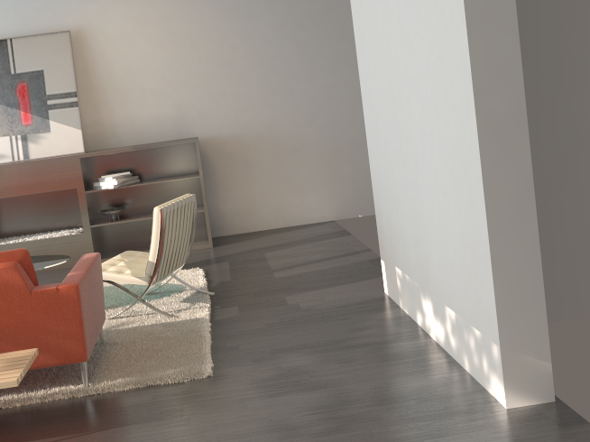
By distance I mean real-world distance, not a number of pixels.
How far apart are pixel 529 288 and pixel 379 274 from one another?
2842 mm

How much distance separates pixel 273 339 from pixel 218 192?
4261 millimetres

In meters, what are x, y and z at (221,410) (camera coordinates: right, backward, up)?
(-0.36, -3.93, -0.92)

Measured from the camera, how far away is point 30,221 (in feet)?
26.8

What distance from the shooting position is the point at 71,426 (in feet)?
13.0

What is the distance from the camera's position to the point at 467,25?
132 inches

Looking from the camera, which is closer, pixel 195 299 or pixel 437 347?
pixel 437 347

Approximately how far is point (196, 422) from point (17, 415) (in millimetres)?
1051

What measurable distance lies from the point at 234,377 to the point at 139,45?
5.33 meters

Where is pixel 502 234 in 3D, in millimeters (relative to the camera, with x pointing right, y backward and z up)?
(885, -3485, -57)

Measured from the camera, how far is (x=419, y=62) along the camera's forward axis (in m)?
4.10

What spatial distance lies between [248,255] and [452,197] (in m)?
4.08

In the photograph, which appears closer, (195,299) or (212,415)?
(212,415)

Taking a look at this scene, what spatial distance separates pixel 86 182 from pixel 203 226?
1397 millimetres

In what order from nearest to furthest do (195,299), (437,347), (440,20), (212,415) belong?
(440,20) < (212,415) < (437,347) < (195,299)

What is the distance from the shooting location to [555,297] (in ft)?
15.3

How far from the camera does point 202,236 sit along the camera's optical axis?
894 cm

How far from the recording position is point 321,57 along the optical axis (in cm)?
898

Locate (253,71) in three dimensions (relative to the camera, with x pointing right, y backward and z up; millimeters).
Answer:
(-461, -8902, 1677)

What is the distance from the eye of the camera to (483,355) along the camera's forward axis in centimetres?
379

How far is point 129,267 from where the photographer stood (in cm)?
591

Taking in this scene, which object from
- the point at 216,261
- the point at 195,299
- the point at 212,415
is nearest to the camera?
the point at 212,415

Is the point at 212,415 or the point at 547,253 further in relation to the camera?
the point at 547,253
